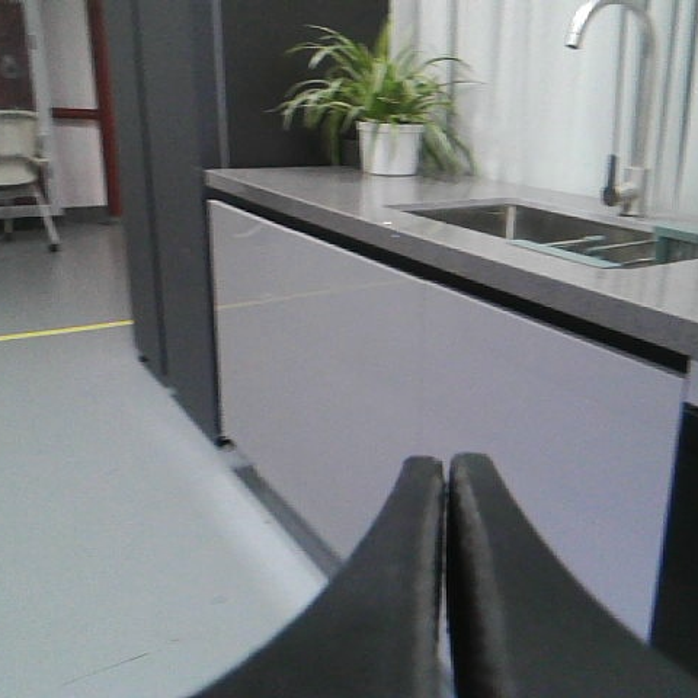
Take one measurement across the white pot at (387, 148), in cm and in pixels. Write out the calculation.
Actual span ≈ 15.9 cm
Opposite edges: (360, 148), (420, 150)
Span in the image = √((420 − 360)² + (150 − 148)²) = 60 px
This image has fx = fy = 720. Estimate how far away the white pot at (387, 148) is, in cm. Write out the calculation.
Depth = focal length × actual span ÷ span in the image = 720 × 15.9 ÷ 60 = 190.8 cm
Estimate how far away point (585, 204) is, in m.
1.559
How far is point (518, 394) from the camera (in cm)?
100.0
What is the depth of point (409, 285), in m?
1.175
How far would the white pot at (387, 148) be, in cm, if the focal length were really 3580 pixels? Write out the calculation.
Depth = focal length × actual span ÷ span in the image = 3580 × 15.9 ÷ 60 = 948.7 cm
